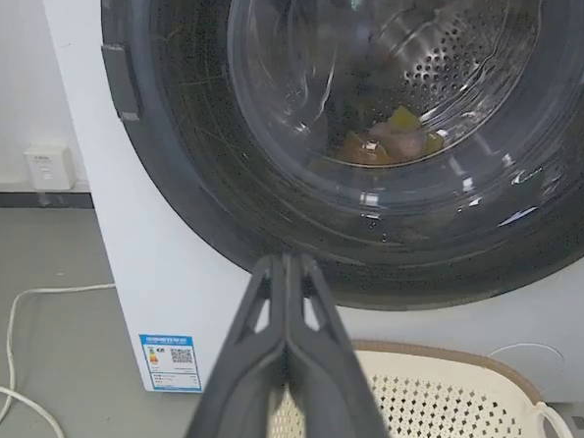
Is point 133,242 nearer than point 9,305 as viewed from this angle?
Yes

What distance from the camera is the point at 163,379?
0.647 meters

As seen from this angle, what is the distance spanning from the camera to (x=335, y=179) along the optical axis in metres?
0.499

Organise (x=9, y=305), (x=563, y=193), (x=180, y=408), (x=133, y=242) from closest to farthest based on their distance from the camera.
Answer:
1. (x=563, y=193)
2. (x=133, y=242)
3. (x=180, y=408)
4. (x=9, y=305)

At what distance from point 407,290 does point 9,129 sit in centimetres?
100.2

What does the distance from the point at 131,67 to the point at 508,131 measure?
0.347m

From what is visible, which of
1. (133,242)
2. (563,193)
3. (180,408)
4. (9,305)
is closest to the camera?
(563,193)

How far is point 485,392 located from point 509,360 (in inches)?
2.54

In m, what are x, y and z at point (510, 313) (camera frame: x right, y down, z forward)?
(0.255, 0.111, 0.551)

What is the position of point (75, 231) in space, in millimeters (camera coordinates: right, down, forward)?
(-492, 30, 1088)

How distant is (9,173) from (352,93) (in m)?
0.997

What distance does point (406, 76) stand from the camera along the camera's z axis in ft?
1.490

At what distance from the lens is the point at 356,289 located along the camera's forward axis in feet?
1.604

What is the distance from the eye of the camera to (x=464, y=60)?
0.439 meters

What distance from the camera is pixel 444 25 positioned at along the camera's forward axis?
0.426 m

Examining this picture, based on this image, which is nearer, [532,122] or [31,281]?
[532,122]

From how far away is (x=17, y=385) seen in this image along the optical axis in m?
0.717

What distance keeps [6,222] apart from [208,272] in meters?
0.829

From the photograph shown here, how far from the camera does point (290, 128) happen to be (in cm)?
48.0

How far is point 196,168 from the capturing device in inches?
17.39

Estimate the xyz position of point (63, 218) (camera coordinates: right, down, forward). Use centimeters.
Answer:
(-54.1, 0.0, 113.6)

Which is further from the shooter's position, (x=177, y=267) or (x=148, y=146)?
(x=177, y=267)

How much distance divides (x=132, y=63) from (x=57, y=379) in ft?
1.814
